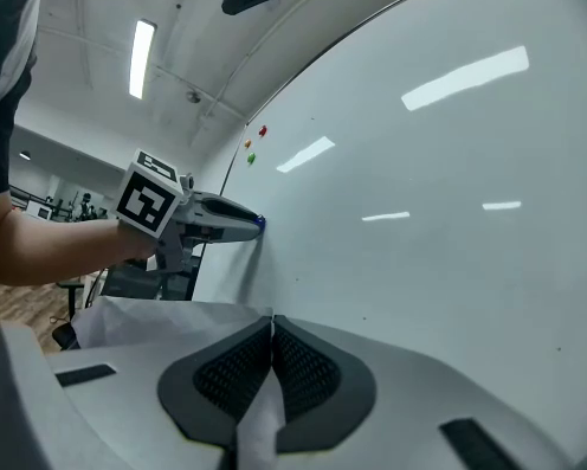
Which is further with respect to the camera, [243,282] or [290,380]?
[243,282]

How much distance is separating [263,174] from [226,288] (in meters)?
0.236

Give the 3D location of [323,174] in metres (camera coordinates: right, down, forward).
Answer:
(0.039, -0.077, 0.220)

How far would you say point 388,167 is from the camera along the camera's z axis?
0.505 ft

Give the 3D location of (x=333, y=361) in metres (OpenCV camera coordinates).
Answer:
(0.016, 0.050, 0.062)

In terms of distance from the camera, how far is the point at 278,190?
0.286 metres

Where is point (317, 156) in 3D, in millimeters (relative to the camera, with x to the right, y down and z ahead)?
(35, -110, 239)

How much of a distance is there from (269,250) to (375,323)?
16.8 cm

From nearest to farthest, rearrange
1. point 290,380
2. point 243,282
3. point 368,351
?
point 290,380, point 368,351, point 243,282

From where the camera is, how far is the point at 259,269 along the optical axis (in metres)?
0.257

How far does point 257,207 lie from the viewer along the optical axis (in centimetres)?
32.3

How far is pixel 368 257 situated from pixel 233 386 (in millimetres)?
130

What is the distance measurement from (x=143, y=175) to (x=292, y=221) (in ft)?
0.613

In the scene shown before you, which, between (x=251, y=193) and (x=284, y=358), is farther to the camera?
(x=251, y=193)

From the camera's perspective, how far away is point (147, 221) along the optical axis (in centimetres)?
16.7

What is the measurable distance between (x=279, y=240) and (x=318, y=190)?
8.5 cm

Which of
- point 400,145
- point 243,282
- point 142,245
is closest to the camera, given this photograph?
point 400,145

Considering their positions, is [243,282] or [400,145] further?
[243,282]

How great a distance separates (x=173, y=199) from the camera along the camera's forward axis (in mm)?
171

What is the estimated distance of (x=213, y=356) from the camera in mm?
61

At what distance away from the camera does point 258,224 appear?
0.272 m

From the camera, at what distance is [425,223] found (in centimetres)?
11.7

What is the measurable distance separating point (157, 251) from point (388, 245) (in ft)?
0.854
